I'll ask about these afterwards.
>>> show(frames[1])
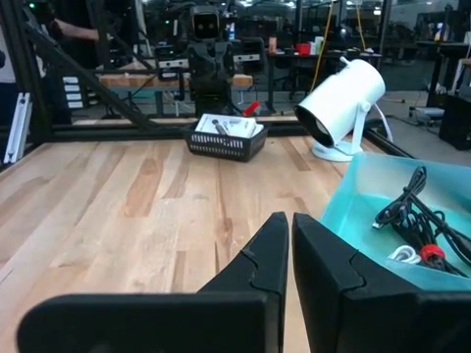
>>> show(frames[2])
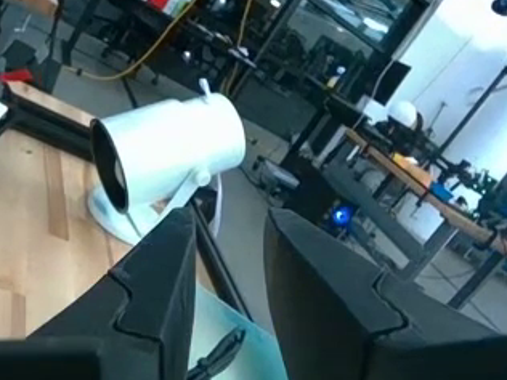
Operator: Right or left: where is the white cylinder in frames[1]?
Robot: right
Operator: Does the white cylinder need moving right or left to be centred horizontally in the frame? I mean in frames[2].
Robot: right
